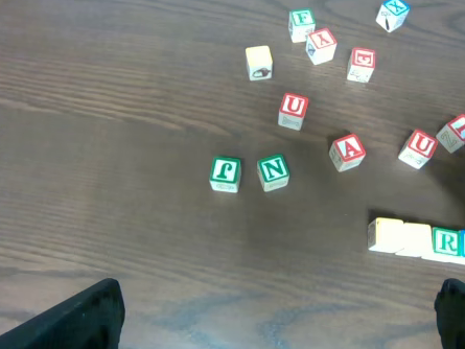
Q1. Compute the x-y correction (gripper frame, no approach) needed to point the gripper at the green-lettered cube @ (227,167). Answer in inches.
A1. Left by 2.2 inches and down by 3.2 inches.

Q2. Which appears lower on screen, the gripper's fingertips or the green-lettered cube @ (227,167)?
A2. The gripper's fingertips.

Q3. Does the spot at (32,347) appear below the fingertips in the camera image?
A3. Yes.

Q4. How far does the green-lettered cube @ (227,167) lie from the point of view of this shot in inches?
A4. 14.8 inches.

